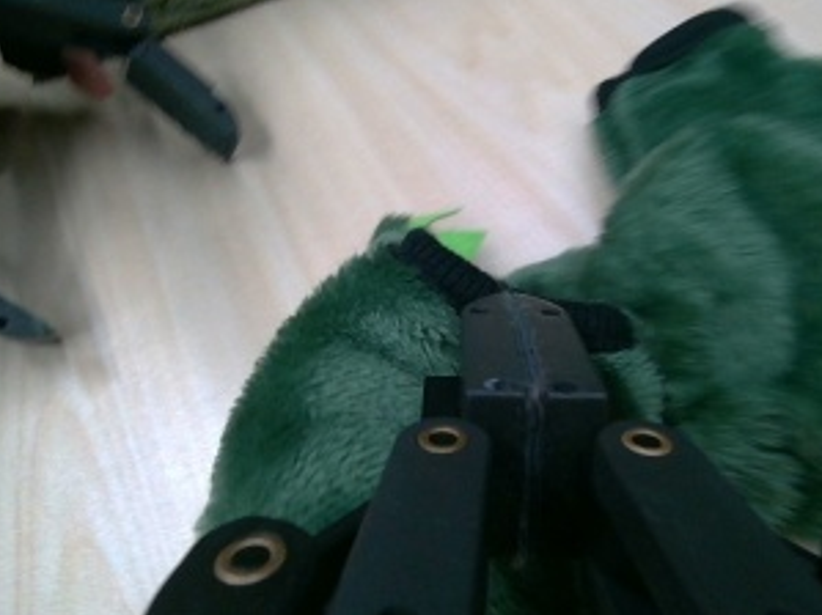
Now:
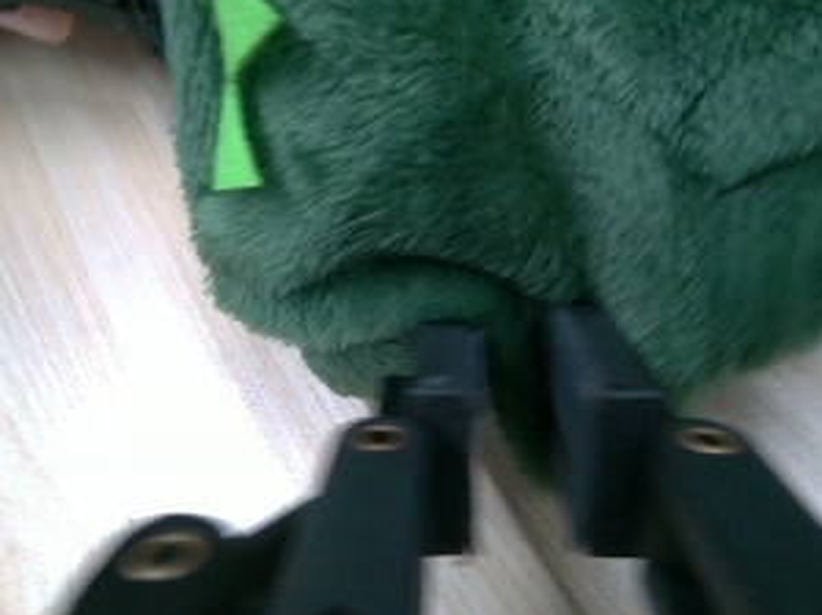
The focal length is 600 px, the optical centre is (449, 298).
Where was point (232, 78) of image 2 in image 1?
moved
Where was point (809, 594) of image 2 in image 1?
on the gripper
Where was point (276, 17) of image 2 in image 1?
moved
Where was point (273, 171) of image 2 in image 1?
moved
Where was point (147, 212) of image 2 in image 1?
hidden
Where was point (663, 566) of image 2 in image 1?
on the gripper
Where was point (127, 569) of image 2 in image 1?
on the gripper
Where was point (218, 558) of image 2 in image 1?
on the gripper
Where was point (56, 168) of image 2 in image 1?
[182, 326]
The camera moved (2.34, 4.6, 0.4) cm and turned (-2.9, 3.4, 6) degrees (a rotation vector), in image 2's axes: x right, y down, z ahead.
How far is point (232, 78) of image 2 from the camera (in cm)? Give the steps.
Match in image 1: it moved, so can't triangulate
Depth ≈ 9.5 cm
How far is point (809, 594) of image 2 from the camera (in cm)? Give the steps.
Match in image 1: it moves with the camera, so can't triangulate
Depth ≈ 4.6 cm
